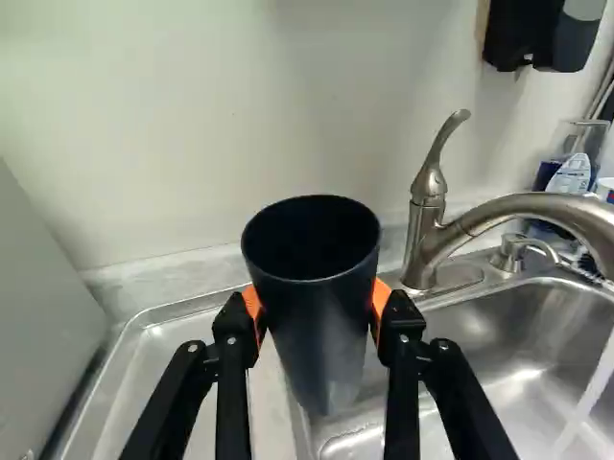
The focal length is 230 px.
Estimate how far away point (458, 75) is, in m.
0.359
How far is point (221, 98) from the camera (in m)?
0.301
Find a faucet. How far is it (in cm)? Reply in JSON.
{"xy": [568, 210], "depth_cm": 18.3}
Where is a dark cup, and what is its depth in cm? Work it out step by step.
Location: (310, 248)
Edges: (297, 398), (314, 195)
Size in the image = sqrt((314 - 297)^2 + (398 - 195)^2) = 204 px
True size ≈ 15.4 cm
Distance from the camera = focal length * true size / size in the image = 230 * 15.4 / 204 = 17.4 cm
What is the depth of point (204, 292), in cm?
39.2
